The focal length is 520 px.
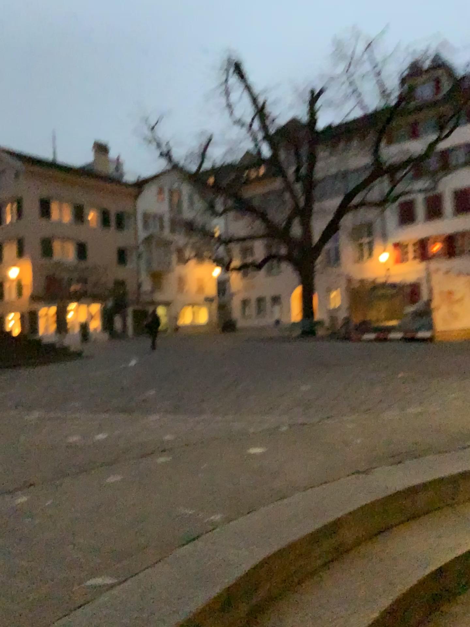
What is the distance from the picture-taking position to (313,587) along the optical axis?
5.88ft

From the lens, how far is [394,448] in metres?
3.19

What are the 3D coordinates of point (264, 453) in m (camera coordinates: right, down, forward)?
(0.20, 0.95, 3.38)

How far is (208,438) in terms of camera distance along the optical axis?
4027 mm

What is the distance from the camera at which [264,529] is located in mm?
2018

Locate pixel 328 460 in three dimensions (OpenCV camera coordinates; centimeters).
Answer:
(54, 89, 302)

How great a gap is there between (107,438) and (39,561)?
2.28 meters

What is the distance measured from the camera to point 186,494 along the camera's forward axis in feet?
8.23

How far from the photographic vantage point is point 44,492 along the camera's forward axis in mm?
2779

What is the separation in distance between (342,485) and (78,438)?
2.35 meters

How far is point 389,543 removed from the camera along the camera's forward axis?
86.1 inches

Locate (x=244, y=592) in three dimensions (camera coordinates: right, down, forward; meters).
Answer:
(0.03, 0.86, 1.57)

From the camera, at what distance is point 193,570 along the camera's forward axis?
1.66 m

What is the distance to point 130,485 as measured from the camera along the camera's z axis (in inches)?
109

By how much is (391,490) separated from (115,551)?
1308mm
